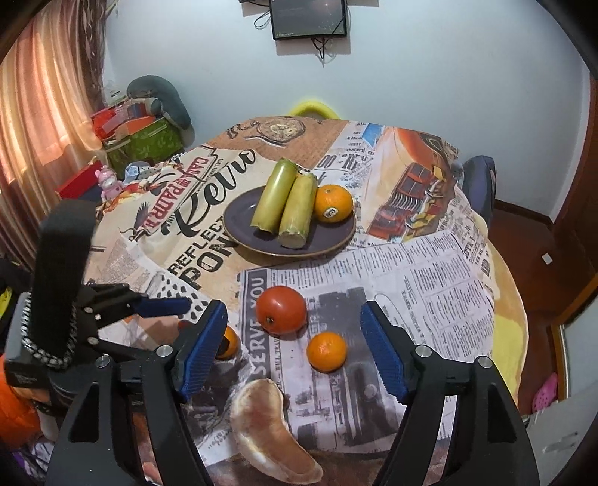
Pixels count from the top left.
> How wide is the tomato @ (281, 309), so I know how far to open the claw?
about 1.9 inches
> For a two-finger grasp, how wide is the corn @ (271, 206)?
about 1.3 inches
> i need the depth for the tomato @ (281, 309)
about 8.1 inches
